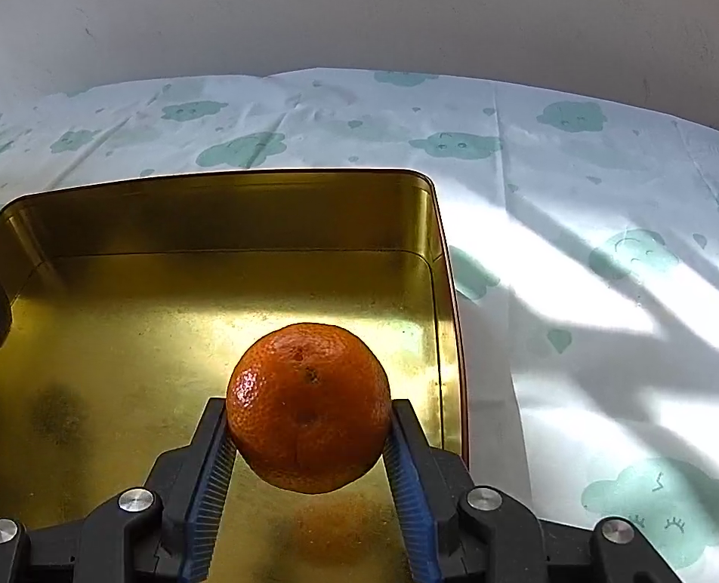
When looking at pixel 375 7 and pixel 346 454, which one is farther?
pixel 375 7

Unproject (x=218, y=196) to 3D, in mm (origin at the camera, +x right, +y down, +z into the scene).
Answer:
(-67, -46, 214)

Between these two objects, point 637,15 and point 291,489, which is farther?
point 637,15

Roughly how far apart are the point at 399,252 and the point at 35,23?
79.0 cm

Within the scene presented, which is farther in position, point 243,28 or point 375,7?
point 243,28

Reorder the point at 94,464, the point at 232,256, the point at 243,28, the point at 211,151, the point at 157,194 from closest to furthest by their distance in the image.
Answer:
the point at 94,464, the point at 157,194, the point at 232,256, the point at 211,151, the point at 243,28

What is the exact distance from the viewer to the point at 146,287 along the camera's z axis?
0.224 meters

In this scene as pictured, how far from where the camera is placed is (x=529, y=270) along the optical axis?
0.734 feet

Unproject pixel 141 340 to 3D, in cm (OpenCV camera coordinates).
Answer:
(-10.1, 2.3, 20.0)

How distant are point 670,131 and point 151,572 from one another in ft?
1.514

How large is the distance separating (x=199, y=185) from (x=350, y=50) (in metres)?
0.401

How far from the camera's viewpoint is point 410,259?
0.743 feet

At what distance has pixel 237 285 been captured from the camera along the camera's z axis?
22.2cm

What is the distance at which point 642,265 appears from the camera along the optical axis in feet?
0.733

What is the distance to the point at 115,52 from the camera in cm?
57.9

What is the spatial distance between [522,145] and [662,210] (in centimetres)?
11.2

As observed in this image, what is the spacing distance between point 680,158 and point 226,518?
403 millimetres

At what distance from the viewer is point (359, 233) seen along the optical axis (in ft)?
0.733

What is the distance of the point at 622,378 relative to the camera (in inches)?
6.91

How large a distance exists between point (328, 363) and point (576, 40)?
520 millimetres

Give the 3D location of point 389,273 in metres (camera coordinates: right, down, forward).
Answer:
(0.014, -0.009, 0.224)

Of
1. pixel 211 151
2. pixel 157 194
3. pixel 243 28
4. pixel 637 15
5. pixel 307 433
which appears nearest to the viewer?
pixel 307 433

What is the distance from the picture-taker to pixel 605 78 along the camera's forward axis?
0.453 meters
